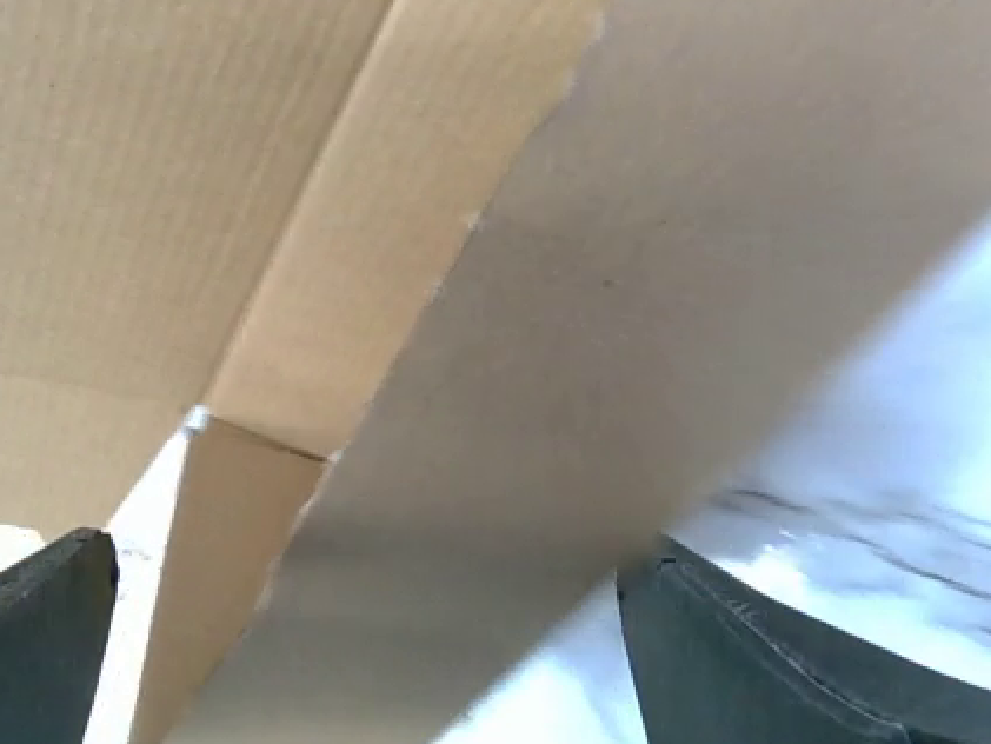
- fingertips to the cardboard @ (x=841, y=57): 0.095 meters
